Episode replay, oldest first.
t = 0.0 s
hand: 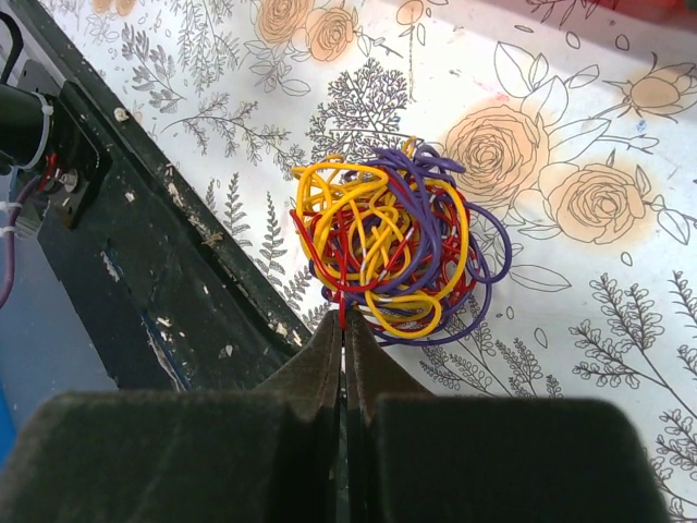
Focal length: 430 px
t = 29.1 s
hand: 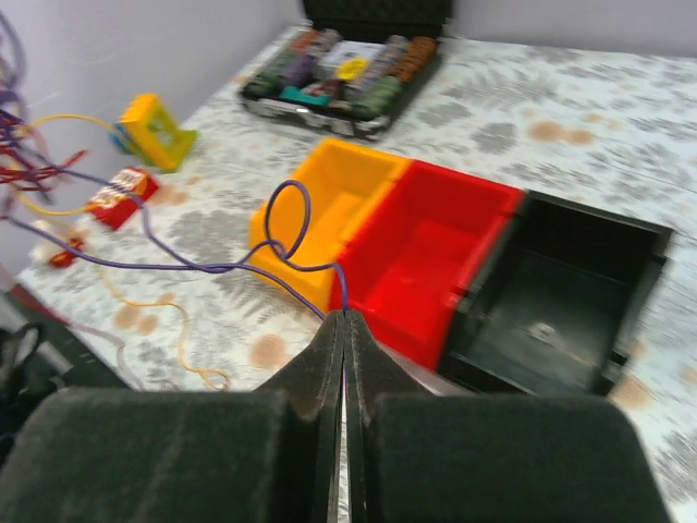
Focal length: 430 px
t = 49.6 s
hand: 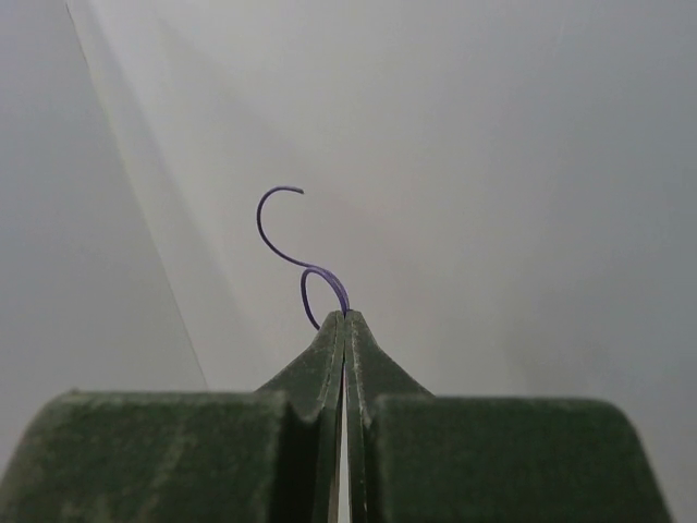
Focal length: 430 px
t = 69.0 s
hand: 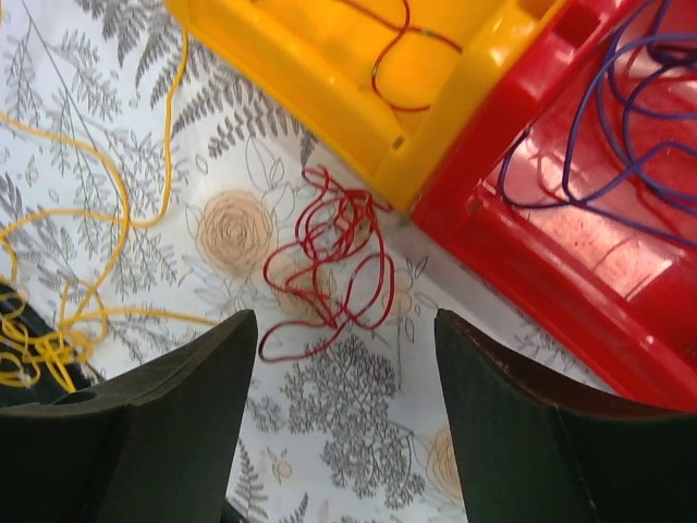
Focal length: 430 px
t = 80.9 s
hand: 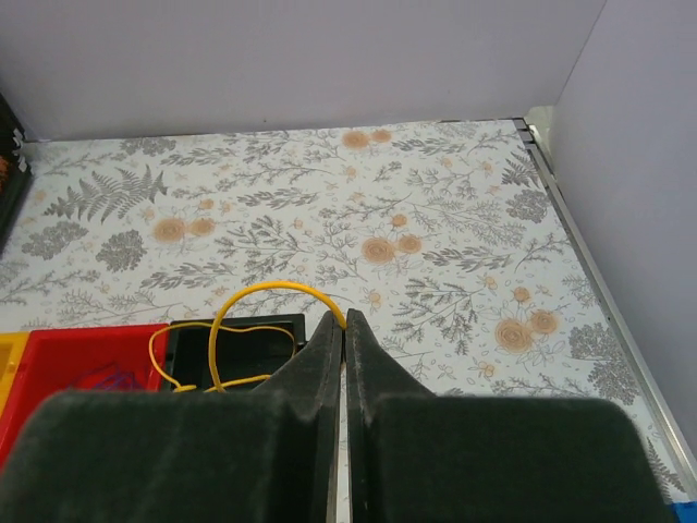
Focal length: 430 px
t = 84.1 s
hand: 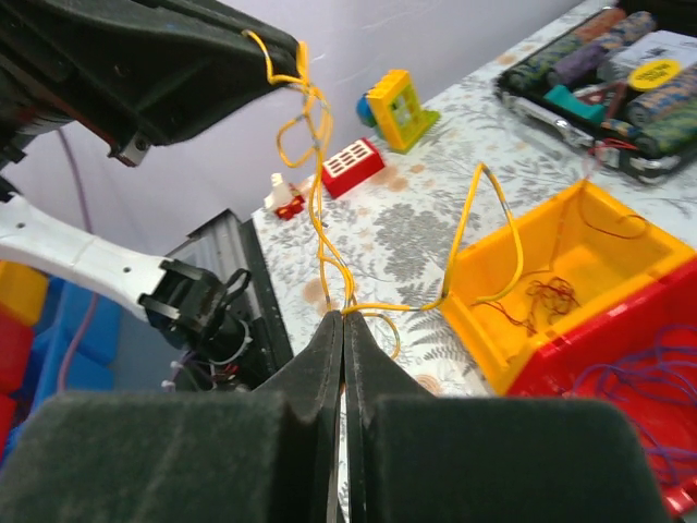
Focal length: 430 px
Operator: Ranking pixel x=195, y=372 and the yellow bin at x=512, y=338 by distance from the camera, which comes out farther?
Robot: pixel x=195, y=372
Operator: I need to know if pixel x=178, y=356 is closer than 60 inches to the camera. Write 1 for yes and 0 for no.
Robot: 1
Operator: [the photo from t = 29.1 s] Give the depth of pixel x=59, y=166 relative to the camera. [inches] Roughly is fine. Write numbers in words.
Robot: twenty-eight inches
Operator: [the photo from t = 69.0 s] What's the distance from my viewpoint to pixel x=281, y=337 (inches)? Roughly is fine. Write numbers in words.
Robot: eight inches
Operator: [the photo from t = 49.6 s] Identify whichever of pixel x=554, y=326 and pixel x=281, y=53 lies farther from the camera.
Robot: pixel x=281, y=53
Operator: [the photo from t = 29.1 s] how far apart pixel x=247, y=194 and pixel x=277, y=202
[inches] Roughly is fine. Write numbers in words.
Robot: six inches
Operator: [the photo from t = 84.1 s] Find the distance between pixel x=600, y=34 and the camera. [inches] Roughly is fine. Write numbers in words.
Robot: twenty-three inches
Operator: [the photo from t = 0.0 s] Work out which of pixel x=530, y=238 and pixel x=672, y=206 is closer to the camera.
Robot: pixel x=672, y=206
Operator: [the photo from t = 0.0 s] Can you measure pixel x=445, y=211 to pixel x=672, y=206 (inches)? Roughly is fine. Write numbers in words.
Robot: three inches
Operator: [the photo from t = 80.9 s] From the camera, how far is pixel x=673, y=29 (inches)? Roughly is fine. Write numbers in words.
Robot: seventeen inches
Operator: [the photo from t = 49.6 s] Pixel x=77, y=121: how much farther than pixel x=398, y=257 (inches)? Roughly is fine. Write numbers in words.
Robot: eight inches
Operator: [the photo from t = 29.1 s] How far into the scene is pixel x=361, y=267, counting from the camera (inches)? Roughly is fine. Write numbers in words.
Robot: seventeen inches
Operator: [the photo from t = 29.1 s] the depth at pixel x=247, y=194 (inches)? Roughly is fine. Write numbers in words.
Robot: twenty-four inches
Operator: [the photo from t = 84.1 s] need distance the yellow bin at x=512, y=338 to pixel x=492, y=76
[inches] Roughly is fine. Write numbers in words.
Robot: nineteen inches
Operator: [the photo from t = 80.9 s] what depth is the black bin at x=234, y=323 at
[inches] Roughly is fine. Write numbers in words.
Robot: fifteen inches
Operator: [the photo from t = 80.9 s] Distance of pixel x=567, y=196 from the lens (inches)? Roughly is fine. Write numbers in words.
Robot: twenty-five inches
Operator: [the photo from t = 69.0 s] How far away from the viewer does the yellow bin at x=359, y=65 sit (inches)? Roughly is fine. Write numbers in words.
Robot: seven inches
